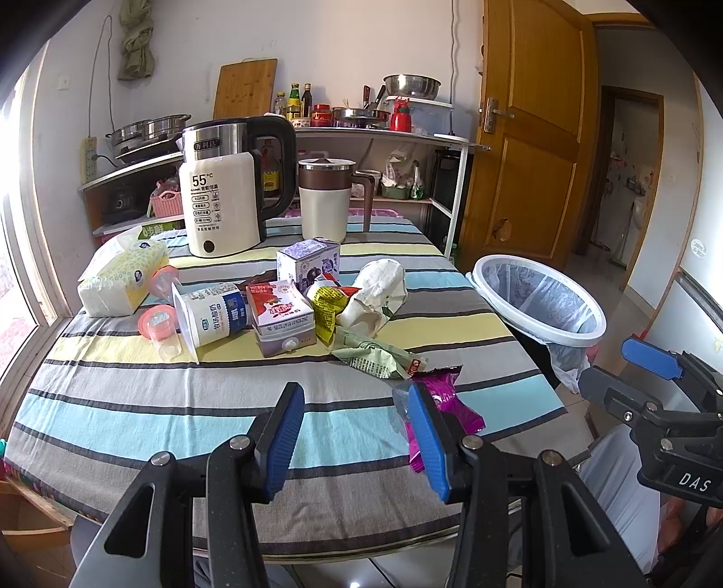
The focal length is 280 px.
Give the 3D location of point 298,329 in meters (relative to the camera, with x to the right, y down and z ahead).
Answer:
(-0.051, 0.011, 0.234)

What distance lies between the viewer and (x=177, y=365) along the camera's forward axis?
0.712ft

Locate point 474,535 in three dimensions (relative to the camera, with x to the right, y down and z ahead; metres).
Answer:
(0.025, 0.047, 0.042)

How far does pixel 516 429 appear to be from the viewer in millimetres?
182

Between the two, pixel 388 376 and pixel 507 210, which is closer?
pixel 388 376

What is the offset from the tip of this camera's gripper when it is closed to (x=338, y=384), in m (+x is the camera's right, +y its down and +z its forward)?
(-0.015, 0.020, 0.088)

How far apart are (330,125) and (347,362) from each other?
4.118 feet

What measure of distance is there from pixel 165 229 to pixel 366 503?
1.311 meters

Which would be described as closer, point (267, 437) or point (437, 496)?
point (267, 437)

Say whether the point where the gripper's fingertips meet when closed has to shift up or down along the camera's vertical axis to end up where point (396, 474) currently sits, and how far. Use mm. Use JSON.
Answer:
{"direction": "down", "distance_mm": 67}

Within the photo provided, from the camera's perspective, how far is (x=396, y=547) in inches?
4.60

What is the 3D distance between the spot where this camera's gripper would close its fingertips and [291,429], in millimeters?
43

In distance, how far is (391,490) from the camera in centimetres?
14.8

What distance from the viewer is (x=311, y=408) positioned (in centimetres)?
19.7

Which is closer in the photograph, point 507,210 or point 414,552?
point 414,552

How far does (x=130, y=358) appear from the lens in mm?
214

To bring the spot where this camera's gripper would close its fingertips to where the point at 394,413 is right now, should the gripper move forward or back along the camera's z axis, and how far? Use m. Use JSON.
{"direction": "forward", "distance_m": 0.067}

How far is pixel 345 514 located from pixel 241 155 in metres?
0.451

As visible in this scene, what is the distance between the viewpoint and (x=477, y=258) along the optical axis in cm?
134.6

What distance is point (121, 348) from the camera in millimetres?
221

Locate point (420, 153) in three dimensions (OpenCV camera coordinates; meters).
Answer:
(0.334, -0.872, 1.282)

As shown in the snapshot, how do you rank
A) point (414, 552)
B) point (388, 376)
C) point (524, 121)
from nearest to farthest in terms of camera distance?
point (414, 552) → point (388, 376) → point (524, 121)

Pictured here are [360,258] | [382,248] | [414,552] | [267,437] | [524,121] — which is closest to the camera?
[267,437]

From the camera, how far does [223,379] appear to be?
0.212 m

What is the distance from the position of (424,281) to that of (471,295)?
0.065m

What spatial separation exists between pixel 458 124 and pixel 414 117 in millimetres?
392

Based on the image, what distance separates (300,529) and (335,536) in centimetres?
2.0
